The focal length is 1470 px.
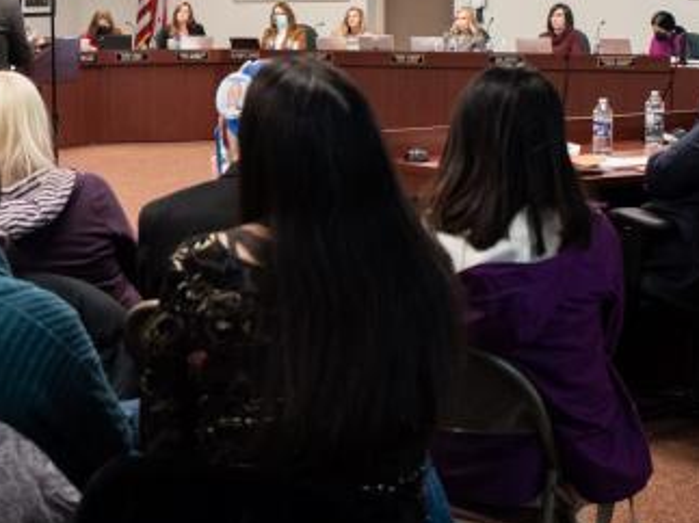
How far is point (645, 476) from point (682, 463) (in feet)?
5.93

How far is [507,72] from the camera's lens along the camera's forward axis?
10.2 feet

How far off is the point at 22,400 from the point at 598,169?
3.77 m

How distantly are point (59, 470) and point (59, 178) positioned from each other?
1456 mm

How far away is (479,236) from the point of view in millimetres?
2963

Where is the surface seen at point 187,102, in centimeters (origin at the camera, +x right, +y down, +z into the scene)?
(-152, -150, 1378)

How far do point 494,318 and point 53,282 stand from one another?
3.09 ft

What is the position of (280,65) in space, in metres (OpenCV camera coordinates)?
(-0.08, -0.23, 1.75)

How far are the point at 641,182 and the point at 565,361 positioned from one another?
2711mm

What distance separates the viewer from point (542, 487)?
9.22 ft

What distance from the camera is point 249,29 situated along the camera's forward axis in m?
17.1

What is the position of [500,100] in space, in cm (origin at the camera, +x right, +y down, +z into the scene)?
(29, -32, 297)

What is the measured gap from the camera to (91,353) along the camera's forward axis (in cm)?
199

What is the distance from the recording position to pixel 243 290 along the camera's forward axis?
5.36 ft

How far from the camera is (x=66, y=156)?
12.8m

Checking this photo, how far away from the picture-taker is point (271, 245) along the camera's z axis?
165cm

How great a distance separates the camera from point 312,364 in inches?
62.4

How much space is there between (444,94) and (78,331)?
1021 centimetres
